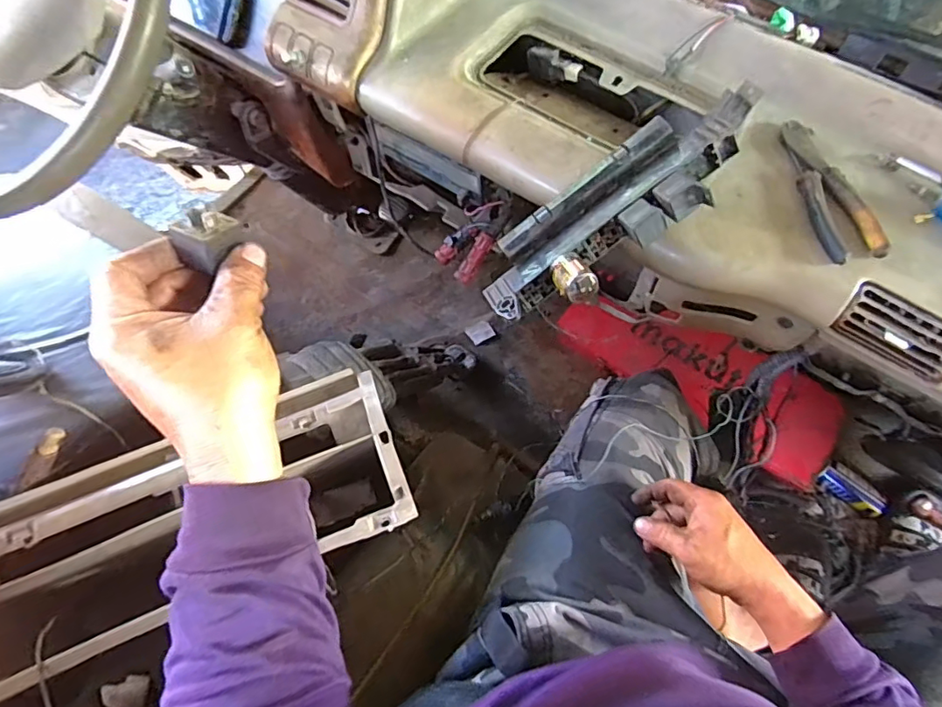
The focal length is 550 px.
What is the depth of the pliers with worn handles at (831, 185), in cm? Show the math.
Opposite edges: (791, 121), (874, 257)
Real size ≈ 15.6 cm
Size in the image = √((874 - 791)² + (257 - 121)²) = 159 px
Depth = focal length · real size / size in the image = 550 · 15.6 / 159 = 54.0 cm
